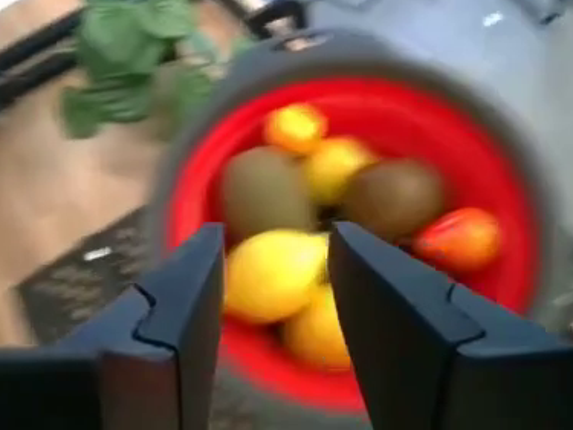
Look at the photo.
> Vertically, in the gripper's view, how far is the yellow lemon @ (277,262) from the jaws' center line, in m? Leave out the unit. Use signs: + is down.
0.079
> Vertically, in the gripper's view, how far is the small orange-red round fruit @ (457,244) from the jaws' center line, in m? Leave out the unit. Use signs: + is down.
0.072
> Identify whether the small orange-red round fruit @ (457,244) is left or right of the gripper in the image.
right
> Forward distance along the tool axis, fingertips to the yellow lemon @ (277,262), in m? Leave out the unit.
0.113
